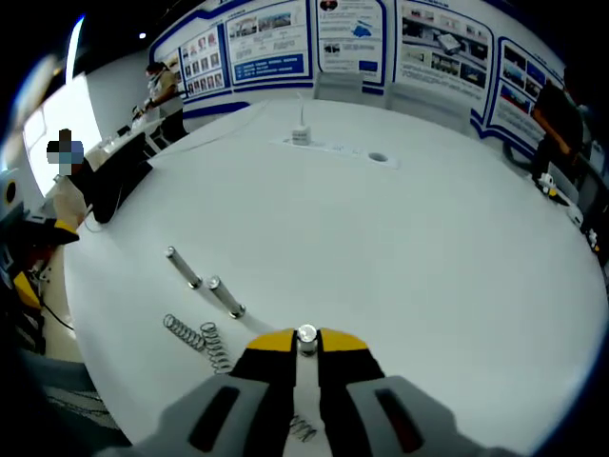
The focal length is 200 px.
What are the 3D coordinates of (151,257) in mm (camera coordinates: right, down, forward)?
(-219, 30, 217)

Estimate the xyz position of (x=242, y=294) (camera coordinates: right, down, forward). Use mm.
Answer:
(-65, 58, 185)

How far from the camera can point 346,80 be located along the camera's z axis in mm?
1377

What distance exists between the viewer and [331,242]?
0.741ft

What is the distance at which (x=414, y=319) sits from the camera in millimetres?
159

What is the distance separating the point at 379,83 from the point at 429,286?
2005 millimetres

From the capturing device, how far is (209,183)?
0.327 m

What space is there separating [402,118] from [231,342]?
0.868 meters

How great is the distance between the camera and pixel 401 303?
17.1 centimetres

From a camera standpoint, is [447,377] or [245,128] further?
[245,128]

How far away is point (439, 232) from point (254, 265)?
238 mm

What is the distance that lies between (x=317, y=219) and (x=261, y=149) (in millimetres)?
256

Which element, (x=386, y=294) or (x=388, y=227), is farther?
(x=388, y=227)

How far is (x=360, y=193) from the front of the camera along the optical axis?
285 mm

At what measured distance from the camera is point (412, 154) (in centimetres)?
38.8

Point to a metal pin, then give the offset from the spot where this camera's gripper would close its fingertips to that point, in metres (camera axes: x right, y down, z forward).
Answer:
(306, 332), offset (-0.005, -0.007, -0.021)

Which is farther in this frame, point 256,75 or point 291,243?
point 256,75

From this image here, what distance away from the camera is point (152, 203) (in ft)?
0.998
